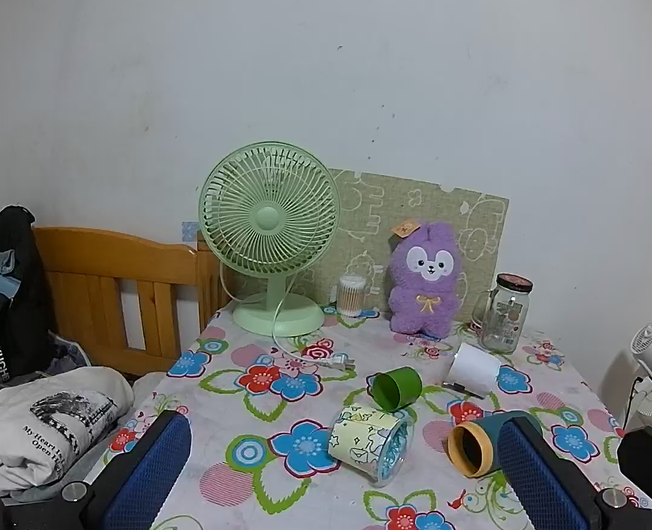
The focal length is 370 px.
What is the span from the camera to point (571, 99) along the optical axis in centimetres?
62.7

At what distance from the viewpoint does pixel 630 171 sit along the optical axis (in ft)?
2.11

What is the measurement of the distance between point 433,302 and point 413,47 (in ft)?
1.69

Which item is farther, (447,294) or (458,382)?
(447,294)

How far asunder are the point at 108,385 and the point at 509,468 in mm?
730

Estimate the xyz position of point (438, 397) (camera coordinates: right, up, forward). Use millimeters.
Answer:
(161, -188, 487)

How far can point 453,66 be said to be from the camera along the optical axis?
643 millimetres

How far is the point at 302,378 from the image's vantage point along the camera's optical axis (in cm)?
51.3

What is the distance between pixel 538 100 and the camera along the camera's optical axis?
0.64m

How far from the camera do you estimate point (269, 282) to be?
68.0 cm

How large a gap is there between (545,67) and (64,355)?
1.37 metres

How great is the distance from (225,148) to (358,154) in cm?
27.2

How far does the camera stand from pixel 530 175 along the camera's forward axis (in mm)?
684

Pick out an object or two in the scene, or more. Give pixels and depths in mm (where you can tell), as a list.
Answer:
- white cup (473, 365): 482 mm
- cotton-swab tub (353, 293): 734 mm
- green cup (396, 386): 474 mm
- green desk fan (272, 242): 551 mm
- glass jar (509, 312)
- patterned clear cup (371, 444)

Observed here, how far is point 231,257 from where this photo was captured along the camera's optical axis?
57.3 cm

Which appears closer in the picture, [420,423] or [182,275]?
[420,423]

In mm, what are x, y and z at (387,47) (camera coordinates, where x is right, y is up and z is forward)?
(117, 441, 646)

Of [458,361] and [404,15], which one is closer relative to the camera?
[458,361]
